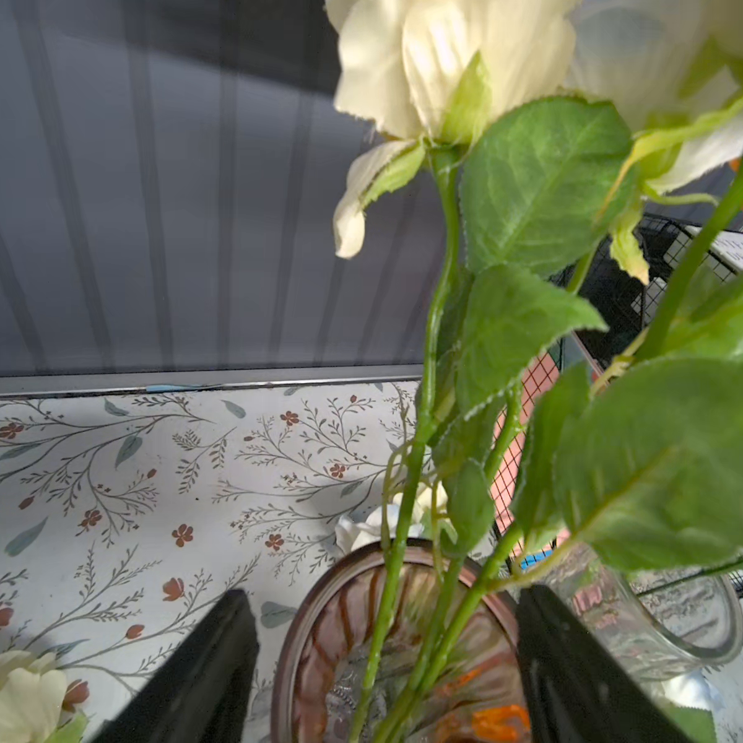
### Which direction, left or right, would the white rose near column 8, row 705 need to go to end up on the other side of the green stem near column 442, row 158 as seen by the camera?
Right

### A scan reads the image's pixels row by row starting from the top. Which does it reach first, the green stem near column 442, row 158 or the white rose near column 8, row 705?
The green stem

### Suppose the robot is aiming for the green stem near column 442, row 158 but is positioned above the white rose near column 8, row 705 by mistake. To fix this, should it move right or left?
Right

